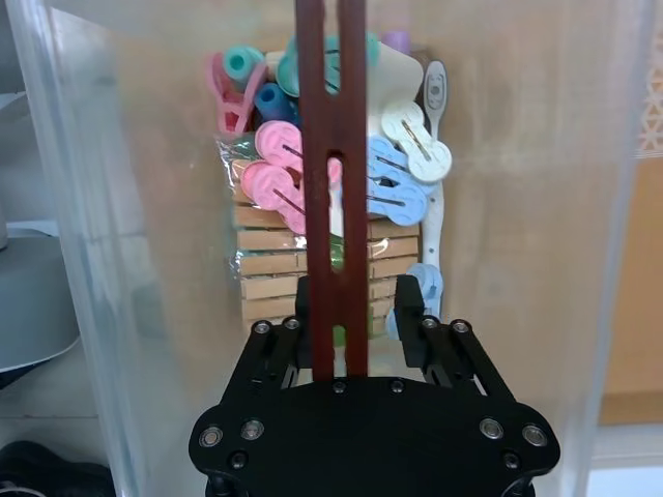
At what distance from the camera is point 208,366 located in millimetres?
332

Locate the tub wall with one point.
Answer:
[84, 206]

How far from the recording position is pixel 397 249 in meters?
0.277

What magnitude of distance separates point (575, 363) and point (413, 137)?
0.231 m

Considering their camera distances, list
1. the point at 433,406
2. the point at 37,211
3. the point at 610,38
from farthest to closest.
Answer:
the point at 37,211 > the point at 610,38 > the point at 433,406

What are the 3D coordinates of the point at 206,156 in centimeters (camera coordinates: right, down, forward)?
(-8.7, -6.6, 28.8)

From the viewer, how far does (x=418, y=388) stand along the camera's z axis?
0.122 meters

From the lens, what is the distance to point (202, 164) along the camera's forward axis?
289 millimetres

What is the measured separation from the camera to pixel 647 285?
30.1cm

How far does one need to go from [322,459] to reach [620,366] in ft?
1.053

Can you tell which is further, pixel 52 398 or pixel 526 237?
pixel 52 398

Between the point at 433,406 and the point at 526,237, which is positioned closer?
the point at 433,406

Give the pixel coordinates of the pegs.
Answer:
(279, 181)

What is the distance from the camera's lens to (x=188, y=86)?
275 millimetres

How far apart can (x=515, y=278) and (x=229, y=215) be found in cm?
21.9

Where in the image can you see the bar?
(335, 155)

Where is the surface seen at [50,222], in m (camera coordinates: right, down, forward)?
(-0.294, -0.029, 0.424)

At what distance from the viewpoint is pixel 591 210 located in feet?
0.947

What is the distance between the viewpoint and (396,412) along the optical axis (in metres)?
0.114

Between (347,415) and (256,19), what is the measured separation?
0.253 m
